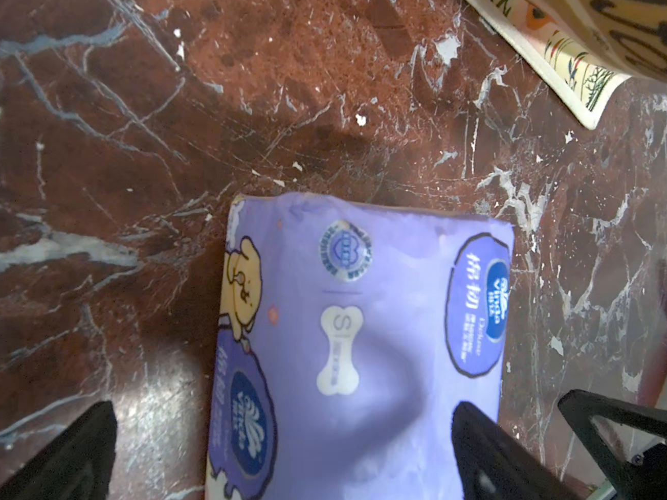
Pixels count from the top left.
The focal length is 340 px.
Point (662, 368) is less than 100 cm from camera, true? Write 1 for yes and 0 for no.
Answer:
1
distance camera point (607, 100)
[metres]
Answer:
0.310 m
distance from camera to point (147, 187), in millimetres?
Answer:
109 mm
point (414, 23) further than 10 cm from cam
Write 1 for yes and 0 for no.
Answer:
1
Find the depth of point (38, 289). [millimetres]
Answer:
94 mm
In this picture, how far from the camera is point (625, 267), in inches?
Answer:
15.6 in
